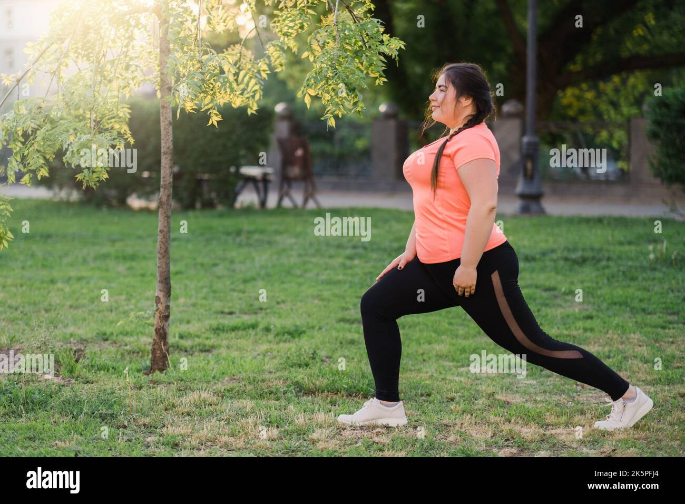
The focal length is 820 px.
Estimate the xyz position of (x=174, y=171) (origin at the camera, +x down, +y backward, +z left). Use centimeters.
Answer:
(-151, -1533, 314)

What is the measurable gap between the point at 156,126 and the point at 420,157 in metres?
12.2

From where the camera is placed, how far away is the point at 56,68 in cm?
541

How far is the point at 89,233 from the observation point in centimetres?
1280

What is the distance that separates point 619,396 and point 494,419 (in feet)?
2.48

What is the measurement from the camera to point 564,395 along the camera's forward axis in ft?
18.1

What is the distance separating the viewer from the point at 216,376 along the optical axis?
5.78 metres

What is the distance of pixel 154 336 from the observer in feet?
19.3

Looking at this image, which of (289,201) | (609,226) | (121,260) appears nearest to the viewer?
(121,260)

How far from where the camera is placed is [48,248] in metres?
11.4

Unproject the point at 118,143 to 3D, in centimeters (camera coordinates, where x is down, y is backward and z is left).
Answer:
(-64, -486, 133)

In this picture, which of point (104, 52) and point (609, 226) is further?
point (609, 226)

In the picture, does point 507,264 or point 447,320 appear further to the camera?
point 447,320

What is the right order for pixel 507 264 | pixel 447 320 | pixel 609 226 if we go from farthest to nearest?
1. pixel 609 226
2. pixel 447 320
3. pixel 507 264

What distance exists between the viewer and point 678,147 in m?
12.1

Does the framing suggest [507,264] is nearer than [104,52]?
Yes

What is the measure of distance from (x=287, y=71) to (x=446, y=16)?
6.53 metres

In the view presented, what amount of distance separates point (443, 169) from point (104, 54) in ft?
8.43

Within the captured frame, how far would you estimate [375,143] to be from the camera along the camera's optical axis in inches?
901

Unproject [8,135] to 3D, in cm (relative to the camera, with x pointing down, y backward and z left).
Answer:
(-72, -507, 207)

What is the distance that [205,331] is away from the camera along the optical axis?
23.4 feet

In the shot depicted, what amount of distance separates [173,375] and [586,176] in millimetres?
16454

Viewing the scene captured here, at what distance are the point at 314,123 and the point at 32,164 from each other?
19.5m
